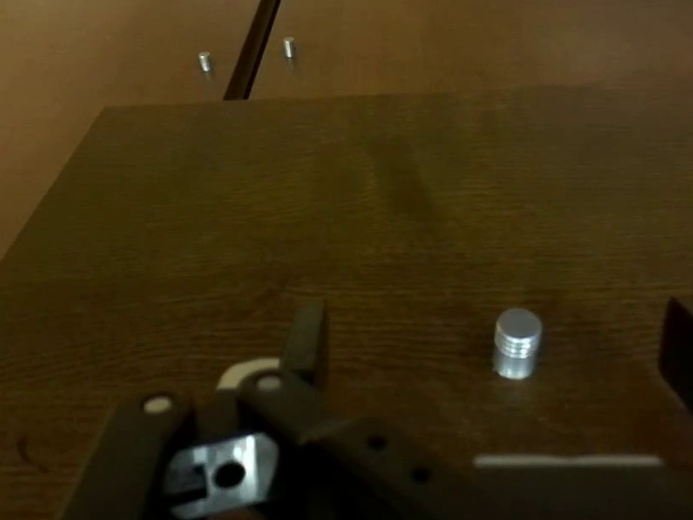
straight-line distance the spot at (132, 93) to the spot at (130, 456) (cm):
61.2
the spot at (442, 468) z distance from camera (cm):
8.7
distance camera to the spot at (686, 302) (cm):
14.6
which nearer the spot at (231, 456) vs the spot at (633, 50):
spot at (231, 456)
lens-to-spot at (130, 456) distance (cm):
9.8
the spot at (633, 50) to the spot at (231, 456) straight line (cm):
65.9
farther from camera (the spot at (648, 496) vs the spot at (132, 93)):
spot at (132, 93)
